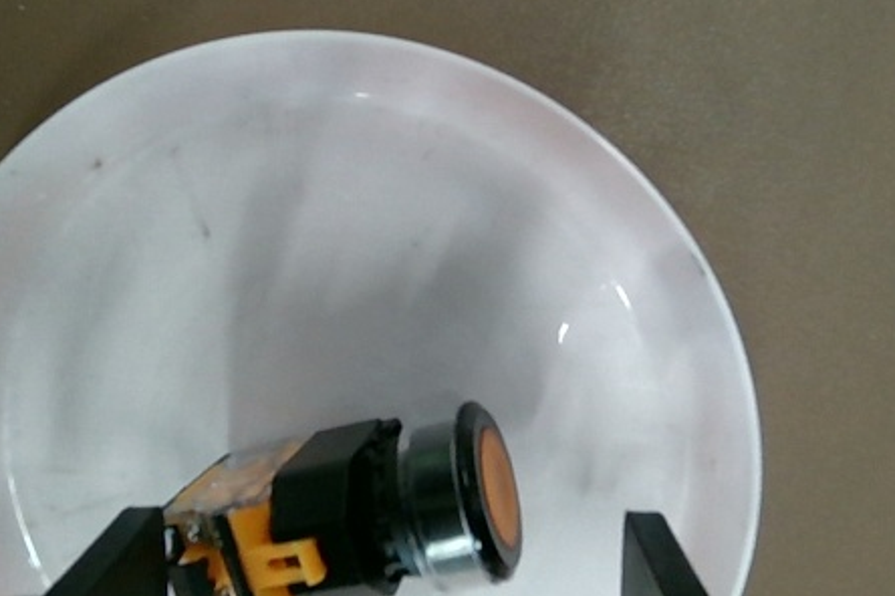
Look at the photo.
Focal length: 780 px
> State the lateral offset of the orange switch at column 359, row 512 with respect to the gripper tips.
Left: 0.8 centimeters.
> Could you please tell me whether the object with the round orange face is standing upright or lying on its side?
It is lying on its side.
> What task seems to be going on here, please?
Picking up or placing a push button
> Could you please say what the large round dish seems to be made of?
It seems to be made of glossy ceramic or plastic.
